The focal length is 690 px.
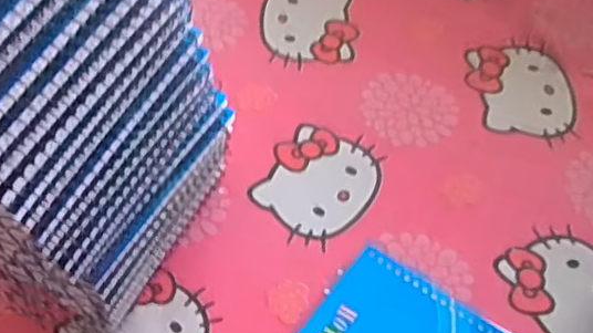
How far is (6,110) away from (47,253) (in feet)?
0.271

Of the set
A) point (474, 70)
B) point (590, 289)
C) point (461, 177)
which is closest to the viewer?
point (590, 289)

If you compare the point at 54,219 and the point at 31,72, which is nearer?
the point at 31,72

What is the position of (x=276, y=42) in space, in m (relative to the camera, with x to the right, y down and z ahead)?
(-0.016, -0.092, 0.523)

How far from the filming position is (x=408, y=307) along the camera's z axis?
0.408 m

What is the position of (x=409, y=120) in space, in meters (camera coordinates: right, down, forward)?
(0.079, -0.032, 0.491)

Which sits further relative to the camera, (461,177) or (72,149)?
(461,177)

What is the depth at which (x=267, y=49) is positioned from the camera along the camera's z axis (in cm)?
52.1

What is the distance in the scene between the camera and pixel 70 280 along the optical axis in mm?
321

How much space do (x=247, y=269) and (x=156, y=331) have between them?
0.067m

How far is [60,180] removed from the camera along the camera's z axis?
0.282 m

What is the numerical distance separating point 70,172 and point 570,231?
1.040 feet

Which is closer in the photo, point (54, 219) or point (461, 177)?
point (54, 219)

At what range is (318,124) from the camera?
1.593 feet

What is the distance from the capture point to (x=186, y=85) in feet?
1.130

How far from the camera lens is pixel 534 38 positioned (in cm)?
53.2

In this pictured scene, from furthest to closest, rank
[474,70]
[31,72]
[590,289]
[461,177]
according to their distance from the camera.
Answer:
[474,70]
[461,177]
[590,289]
[31,72]

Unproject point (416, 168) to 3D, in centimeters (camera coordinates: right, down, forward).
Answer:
(8.0, 0.2, 46.8)

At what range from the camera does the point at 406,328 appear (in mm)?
402

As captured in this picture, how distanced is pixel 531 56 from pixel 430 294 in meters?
0.214

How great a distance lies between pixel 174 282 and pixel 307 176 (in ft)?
0.376

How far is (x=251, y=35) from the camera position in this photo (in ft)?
1.731

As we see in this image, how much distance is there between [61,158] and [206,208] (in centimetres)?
17.5
